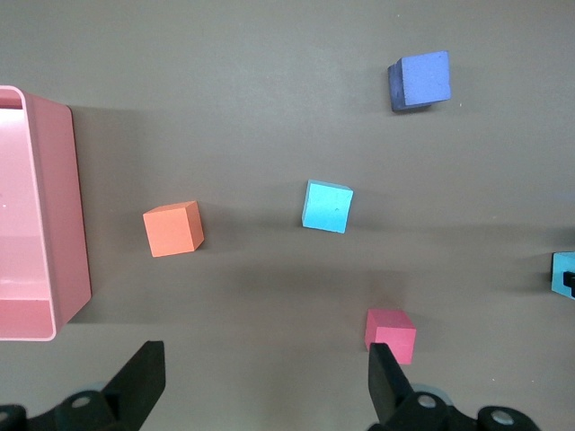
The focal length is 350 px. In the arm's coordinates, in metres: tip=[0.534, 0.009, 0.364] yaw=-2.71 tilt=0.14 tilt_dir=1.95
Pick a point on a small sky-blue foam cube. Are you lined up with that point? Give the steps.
Small sky-blue foam cube: pixel (328, 201)
Where the gripper would land: (285, 204)
Error right in the picture ≈ 0.059 m
Error up in the picture ≈ 0.014 m
Picture right, in the arm's axes = (cos(yaw), sin(yaw)) = (cos(-2.71), sin(-2.71)) = (-0.908, -0.418)
Picture up, in the arm's axes = (-sin(yaw), cos(yaw)) = (0.418, -0.908)
Move = error right * picture right + error up * picture up = 0.059 * (-0.908, -0.418) + 0.014 * (0.418, -0.908) = (-0.048, -0.037) m
Target = tip + move = (0.534, 0.009) + (-0.048, -0.037) = (0.486, -0.028) m
Distance to move = sqrt((-0.048)^2 + (-0.037)^2) = 0.061 m
Lined up (within 0.02 m)? 0.061 >= 0.02, so no
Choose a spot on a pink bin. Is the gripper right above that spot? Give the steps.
Pink bin: pixel (55, 260)
Where the gripper would land: (285, 204)
Error right in the picture ≈ -0.300 m
Error up in the picture ≈ -0.053 m
Picture right, in the arm's axes = (cos(yaw), sin(yaw)) = (cos(-2.71), sin(-2.71)) = (-0.908, -0.418)
Picture up, in the arm's axes = (-sin(yaw), cos(yaw)) = (0.418, -0.908)
Move = error right * picture right + error up * picture up = -0.300 * (-0.908, -0.418) + (-0.053) * (0.418, -0.908) = (0.250, 0.174) m
Target = tip + move = (0.534, 0.009) + (0.250, 0.174) = (0.784, 0.183) m
Distance to move = sqrt(0.250^2 + 0.174^2) = 0.305 m
Lined up (within 0.02 m)? 0.305 >= 0.02, so no
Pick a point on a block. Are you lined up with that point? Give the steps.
Block: pixel (174, 231)
Where the gripper would land: (285, 204)
Error right in the picture ≈ -0.149 m
Error up in the picture ≈ -0.023 m
Picture right, in the arm's axes = (cos(yaw), sin(yaw)) = (cos(-2.71), sin(-2.71)) = (-0.908, -0.418)
Picture up, in the arm's axes = (-sin(yaw), cos(yaw)) = (0.418, -0.908)
Move = error right * picture right + error up * picture up = -0.149 * (-0.908, -0.418) + (-0.023) * (0.418, -0.908) = (0.126, 0.083) m
Target = tip + move = (0.534, 0.009) + (0.126, 0.083) = (0.660, 0.092) m
Distance to move = sqrt(0.126^2 + 0.083^2) = 0.151 m
Lined up (within 0.02 m)? 0.151 >= 0.02, so no
